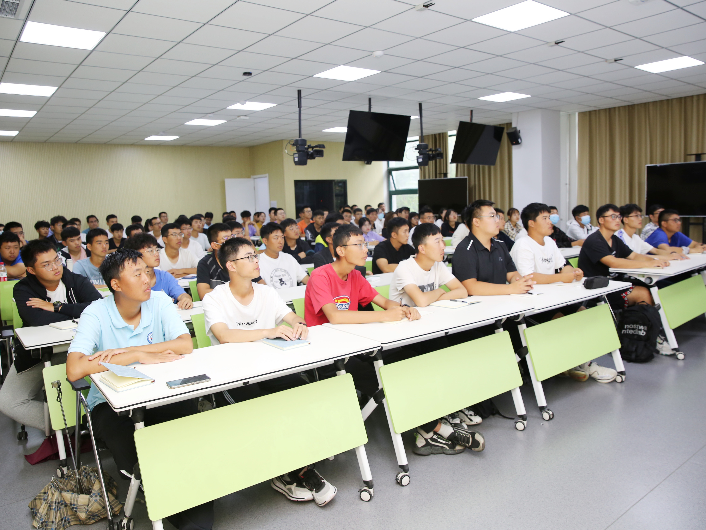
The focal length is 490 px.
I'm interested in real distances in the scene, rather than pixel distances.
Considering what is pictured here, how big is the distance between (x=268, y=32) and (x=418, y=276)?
9.06 ft

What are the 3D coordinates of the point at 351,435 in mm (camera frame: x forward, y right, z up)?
(2434, -5, -839)

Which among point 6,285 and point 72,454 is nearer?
point 72,454

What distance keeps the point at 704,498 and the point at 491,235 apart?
2.01m

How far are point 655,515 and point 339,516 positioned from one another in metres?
1.41

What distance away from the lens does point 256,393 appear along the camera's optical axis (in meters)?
2.59

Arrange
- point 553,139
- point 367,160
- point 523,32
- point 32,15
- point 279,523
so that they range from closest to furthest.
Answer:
1. point 279,523
2. point 32,15
3. point 523,32
4. point 367,160
5. point 553,139

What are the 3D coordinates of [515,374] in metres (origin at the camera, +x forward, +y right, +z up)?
(3.10, 1.03, -0.69)

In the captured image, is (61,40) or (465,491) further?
(61,40)

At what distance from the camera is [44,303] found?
3294 millimetres

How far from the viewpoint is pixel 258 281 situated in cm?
414

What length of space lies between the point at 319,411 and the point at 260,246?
629 cm

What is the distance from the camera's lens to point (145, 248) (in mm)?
3505

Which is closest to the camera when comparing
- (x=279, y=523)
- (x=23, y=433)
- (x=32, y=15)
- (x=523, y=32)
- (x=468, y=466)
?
(x=279, y=523)

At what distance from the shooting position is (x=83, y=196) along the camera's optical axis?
11525 millimetres

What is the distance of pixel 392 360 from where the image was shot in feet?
10.0

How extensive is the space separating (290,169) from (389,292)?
8873 millimetres

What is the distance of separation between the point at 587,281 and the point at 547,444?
1329 millimetres

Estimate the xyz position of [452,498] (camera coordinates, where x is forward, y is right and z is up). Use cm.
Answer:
(237, 48, -112)

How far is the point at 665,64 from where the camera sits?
6258mm

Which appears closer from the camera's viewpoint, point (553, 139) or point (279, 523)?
point (279, 523)

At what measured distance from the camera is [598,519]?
2.17 meters

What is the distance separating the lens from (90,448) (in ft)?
9.65
